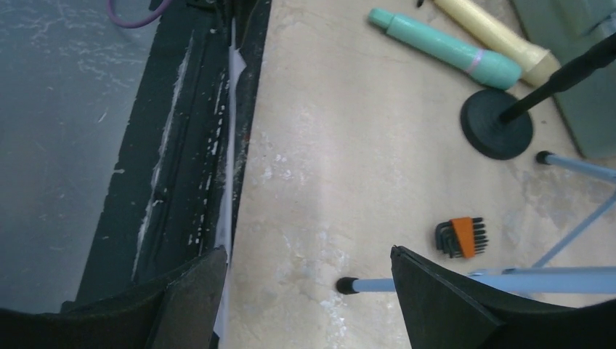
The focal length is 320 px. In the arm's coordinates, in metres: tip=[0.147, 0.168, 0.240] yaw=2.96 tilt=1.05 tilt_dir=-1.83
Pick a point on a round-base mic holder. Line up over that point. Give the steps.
Round-base mic holder: pixel (499, 138)
Going straight down, the gripper lands at: (283, 269)
Error right in the image: about 0.298 m
Error up in the image: about 0.174 m
Image right, in the arm's axes = (cos(yaw), sin(yaw)) = (cos(2.96), sin(2.96)) = (-0.984, 0.181)
Image up, in the arm's axes = (-sin(yaw), cos(yaw)) = (-0.181, -0.984)
Move = error right * image right + error up * image up = 0.298 * (-0.984, 0.181) + 0.174 * (-0.181, -0.984) = (-0.325, -0.117) m
Goal = tip + move = (0.147, 0.168) + (-0.325, -0.117) = (-0.178, 0.051) m
Distance to move = sqrt((-0.325)^2 + (-0.117)^2) = 0.345 m
Lined up before moving (within 0.02 m)? 0.345 >= 0.02, so no
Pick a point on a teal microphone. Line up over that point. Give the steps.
Teal microphone: pixel (490, 68)
Going straight down, the gripper lands at: (283, 269)
Error right in the image: about 0.289 m
Error up in the image: about 0.273 m
Image right, in the arm's axes = (cos(yaw), sin(yaw)) = (cos(2.96), sin(2.96)) = (-0.984, 0.181)
Image up, in the arm's axes = (-sin(yaw), cos(yaw)) = (-0.181, -0.984)
Move = error right * image right + error up * image up = 0.289 * (-0.984, 0.181) + 0.273 * (-0.181, -0.984) = (-0.334, -0.216) m
Goal = tip + move = (0.147, 0.168) + (-0.334, -0.216) = (-0.187, -0.048) m
Distance to move = sqrt((-0.334)^2 + (-0.216)^2) = 0.398 m
Lined up before moving (within 0.02 m)? 0.398 >= 0.02, so no
